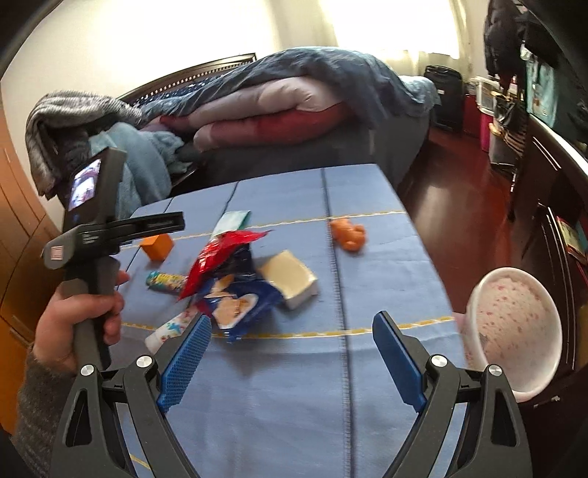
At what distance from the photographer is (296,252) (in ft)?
0.842

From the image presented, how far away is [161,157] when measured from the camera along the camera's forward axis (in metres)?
0.623

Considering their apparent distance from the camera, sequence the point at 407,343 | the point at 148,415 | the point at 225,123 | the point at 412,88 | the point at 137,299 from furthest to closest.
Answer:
the point at 412,88 → the point at 225,123 → the point at 137,299 → the point at 407,343 → the point at 148,415

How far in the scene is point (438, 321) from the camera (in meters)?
0.162

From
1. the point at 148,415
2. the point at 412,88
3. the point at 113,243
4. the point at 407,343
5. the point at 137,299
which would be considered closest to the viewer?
the point at 148,415

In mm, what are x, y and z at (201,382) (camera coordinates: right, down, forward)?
(-79, 116, 167)

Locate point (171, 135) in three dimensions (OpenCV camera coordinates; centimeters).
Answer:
(-43.5, -43.1, 65.7)

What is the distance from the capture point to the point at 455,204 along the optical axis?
994 mm

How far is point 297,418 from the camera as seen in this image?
136 millimetres

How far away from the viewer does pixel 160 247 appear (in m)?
0.292

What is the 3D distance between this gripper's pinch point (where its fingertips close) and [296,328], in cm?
6.9

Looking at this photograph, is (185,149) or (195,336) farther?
(185,149)

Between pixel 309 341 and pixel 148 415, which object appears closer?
pixel 148 415

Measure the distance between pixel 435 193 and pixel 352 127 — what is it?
93.6cm

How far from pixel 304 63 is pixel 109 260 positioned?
489mm

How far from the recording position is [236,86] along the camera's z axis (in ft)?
1.600

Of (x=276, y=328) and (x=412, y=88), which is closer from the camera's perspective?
(x=276, y=328)

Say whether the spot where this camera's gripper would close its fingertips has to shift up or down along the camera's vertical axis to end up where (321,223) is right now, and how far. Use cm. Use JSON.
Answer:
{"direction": "up", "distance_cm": 7.5}

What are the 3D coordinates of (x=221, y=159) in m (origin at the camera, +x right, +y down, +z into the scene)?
(-0.228, -0.314, 0.681)

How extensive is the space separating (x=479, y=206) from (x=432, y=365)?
1399mm

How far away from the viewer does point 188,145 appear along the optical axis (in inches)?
28.84

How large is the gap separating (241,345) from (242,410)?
61mm

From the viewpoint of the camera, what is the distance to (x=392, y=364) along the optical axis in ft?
0.270

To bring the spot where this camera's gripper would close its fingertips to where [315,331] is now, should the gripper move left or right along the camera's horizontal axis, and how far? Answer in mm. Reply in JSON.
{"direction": "right", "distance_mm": 21}

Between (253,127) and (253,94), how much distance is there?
0.093 meters

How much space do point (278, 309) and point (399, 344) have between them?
5.60 inches

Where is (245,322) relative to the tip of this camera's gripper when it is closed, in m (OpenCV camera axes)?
(-0.035, 0.016, 0.034)
